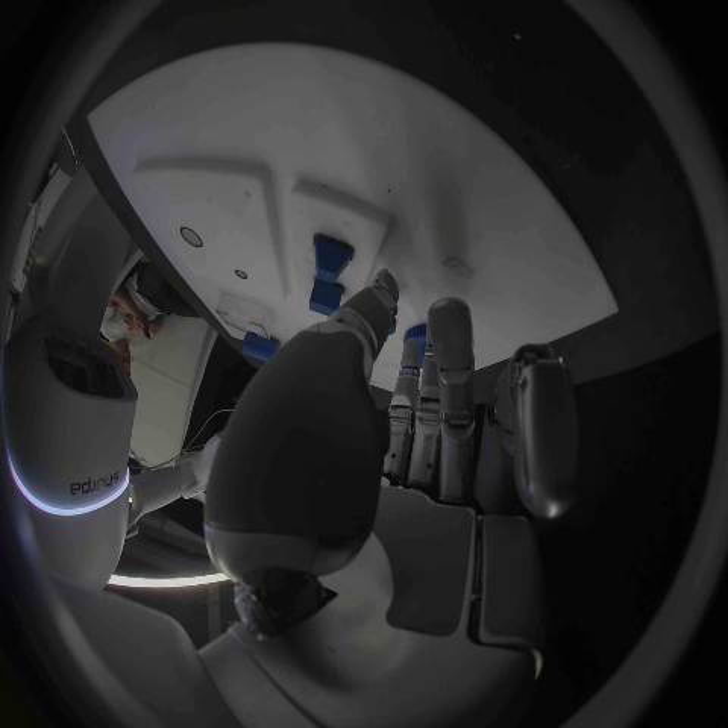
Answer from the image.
- Along the viewing direction, how far away is pixel (329, 251)? In millimeters, please.
- 110 millimetres, roughly.
- Depth reading at pixel (257, 199)? In millimeters, please.
- 92 millimetres or so.
- What is the depth value of pixel (217, 232)? In millimeters, please.
- I'd say 116 millimetres.
- how far away is pixel (451, 287) from the camera in this shot
In millimeters, please.
- 135 millimetres or so.
